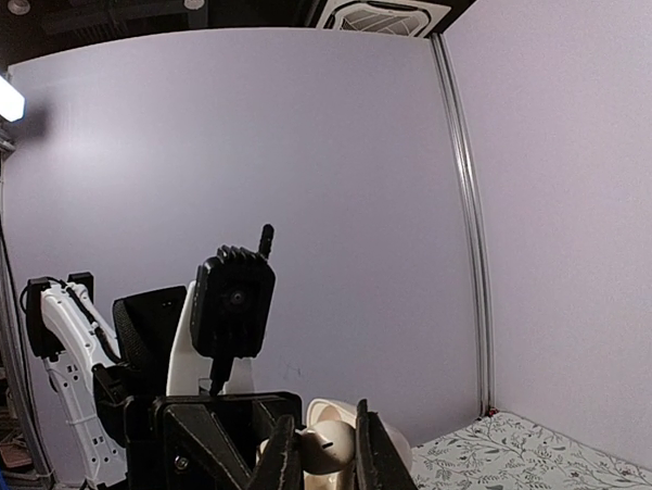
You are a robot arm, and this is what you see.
Input: Could you estimate how far the spot at pixel (295, 145) is from the camera? (in m) Reply in plain English.
Output: As far as I can tell, the spot at pixel (295, 145) is 0.719 m from the camera.
Input: Can you tell how far the spot at pixel (480, 136) is from the camera? (in m) Reply in plain English.
Output: The spot at pixel (480, 136) appears at a camera distance of 0.768 m.
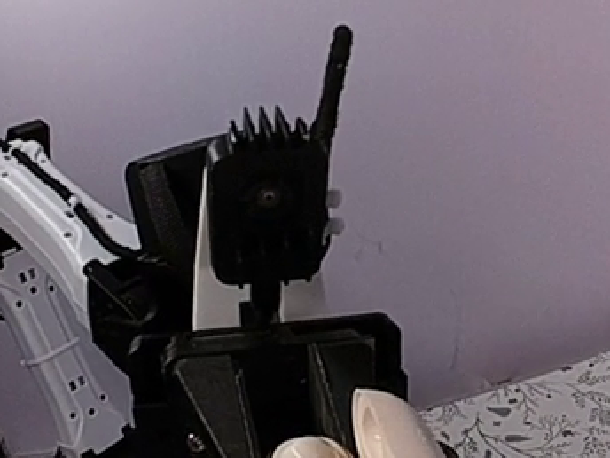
Input: Could you estimate how far the spot at pixel (431, 169) is from the camera? (in m) Reply in plain English.
Output: As far as I can tell, the spot at pixel (431, 169) is 0.733 m from the camera.
Input: Can you tell how far the spot at pixel (520, 130) is from the camera? (in m) Reply in plain English.
Output: The spot at pixel (520, 130) appears at a camera distance of 0.732 m.
